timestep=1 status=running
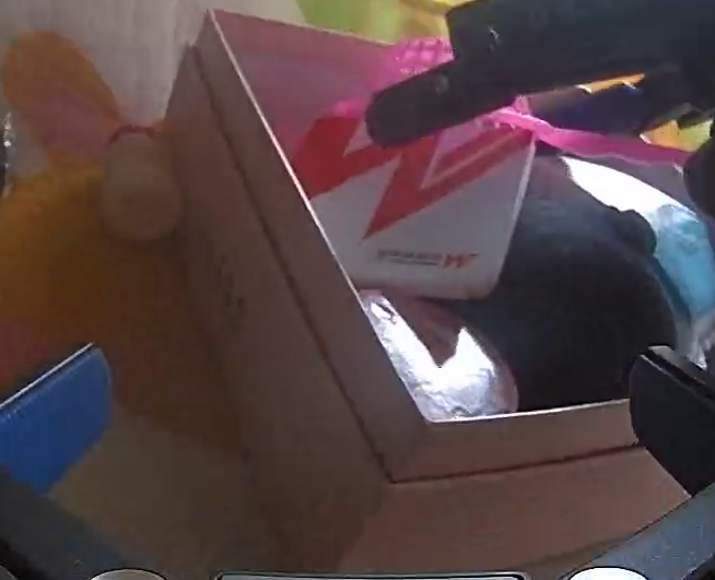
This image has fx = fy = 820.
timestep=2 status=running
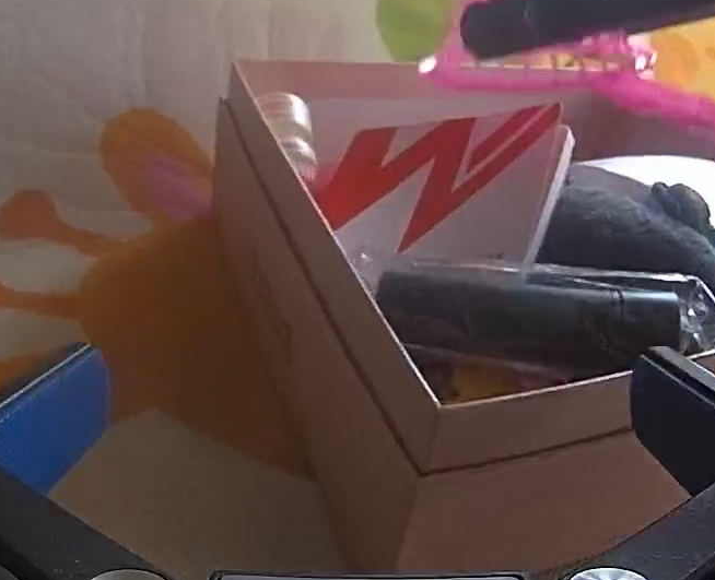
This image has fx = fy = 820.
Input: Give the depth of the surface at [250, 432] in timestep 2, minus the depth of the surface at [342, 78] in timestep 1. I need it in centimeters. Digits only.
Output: -6.6
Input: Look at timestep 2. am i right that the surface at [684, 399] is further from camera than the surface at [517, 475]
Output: no
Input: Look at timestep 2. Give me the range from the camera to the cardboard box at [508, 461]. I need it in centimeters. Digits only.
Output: 17.0
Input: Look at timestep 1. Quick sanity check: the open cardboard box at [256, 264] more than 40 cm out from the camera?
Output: no
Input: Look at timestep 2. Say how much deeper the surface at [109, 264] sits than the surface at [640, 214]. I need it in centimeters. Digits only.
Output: 6.3
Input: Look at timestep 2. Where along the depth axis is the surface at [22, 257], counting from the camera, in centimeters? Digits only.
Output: 29.0
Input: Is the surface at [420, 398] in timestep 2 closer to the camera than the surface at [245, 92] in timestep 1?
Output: yes
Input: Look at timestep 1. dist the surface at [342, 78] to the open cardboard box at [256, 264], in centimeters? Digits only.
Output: 11.6
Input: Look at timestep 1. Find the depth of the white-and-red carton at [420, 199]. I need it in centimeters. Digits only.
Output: 24.6
